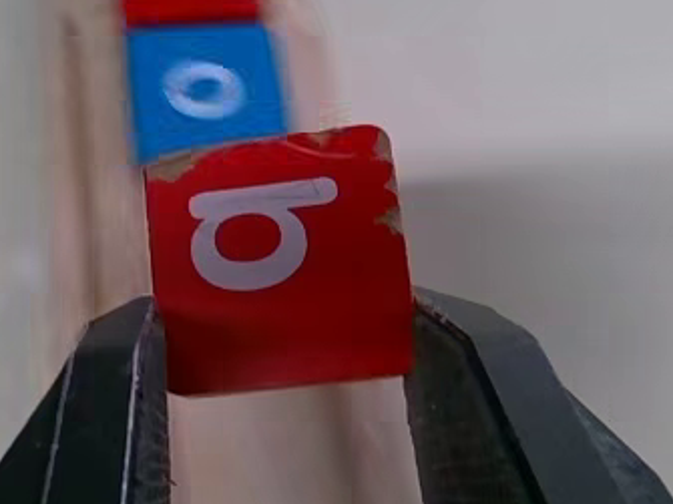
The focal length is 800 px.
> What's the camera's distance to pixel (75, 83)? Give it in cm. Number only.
16
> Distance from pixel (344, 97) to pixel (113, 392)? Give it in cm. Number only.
12
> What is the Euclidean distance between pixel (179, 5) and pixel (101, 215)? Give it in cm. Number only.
5
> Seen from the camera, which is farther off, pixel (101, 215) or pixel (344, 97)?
pixel (344, 97)
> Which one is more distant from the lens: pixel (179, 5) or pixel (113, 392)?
pixel (179, 5)
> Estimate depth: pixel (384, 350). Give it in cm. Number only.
9
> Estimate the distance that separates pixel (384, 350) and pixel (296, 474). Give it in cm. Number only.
6
